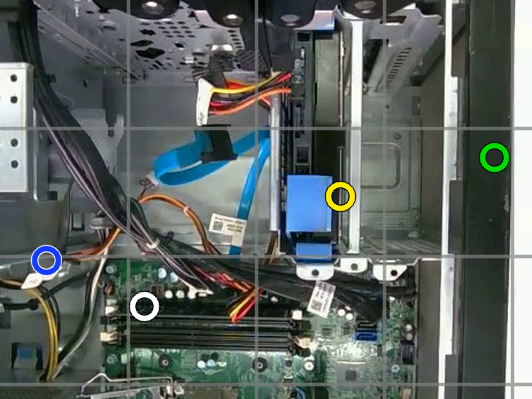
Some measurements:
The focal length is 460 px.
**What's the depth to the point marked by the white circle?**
Roughly 35.0 centimetres

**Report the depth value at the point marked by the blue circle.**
Roughly 29.7 centimetres

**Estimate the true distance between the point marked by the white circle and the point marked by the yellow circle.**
Roughly 20.4 centimetres

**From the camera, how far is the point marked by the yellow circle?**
Roughly 21.4 centimetres

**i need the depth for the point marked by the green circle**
Roughly 18.4 centimetres

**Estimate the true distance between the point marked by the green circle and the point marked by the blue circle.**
Roughly 26.6 centimetres

